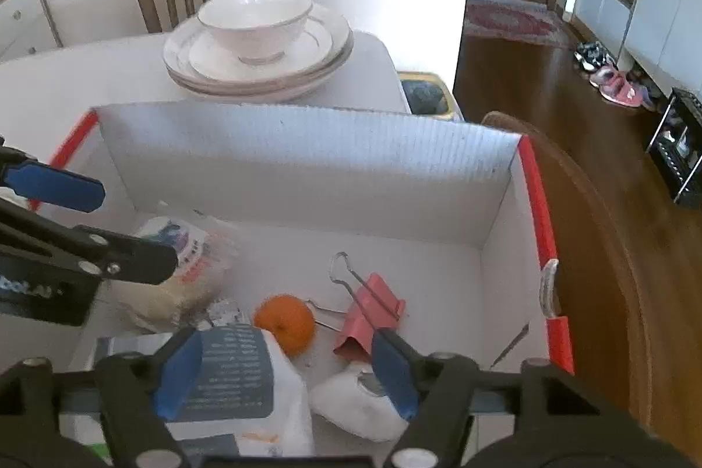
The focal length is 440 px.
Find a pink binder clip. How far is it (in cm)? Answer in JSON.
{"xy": [371, 312], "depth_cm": 24.7}
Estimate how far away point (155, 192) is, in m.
0.319
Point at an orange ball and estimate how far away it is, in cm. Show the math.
Location: (286, 324)
Edges: (265, 300), (311, 343)
Span in pixels = √((311 − 265)² + (343 − 300)²) = 63 px
Real span ≈ 3.7 cm
Depth = focal length × real span ÷ span in pixels = 440 × 3.7 ÷ 63 = 25.8 cm
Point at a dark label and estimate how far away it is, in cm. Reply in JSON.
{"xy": [240, 382], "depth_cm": 20.4}
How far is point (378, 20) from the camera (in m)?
1.132
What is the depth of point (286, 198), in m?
0.300
